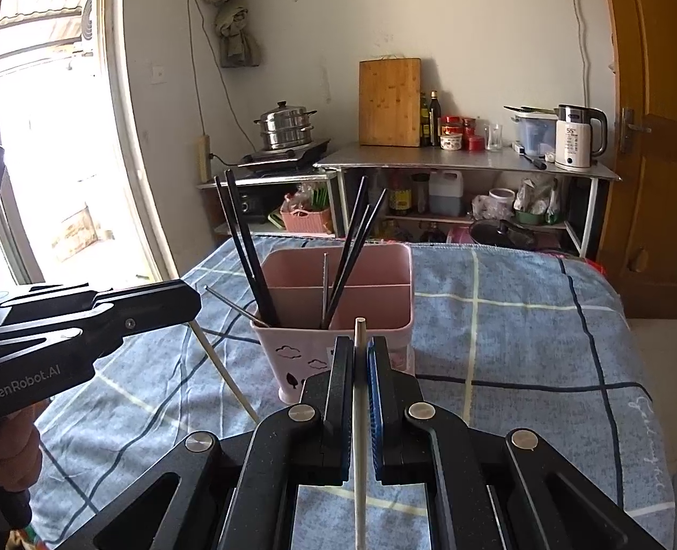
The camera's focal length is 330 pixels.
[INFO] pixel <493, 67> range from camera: 1167 mm
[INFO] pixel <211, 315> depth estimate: 491 mm
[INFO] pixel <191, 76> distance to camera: 1273 mm
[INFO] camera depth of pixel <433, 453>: 65 mm
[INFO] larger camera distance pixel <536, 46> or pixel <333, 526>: pixel <536, 46>
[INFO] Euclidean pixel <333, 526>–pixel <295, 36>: 1888 mm
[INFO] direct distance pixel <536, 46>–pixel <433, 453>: 1680 mm
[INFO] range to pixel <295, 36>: 1397 mm
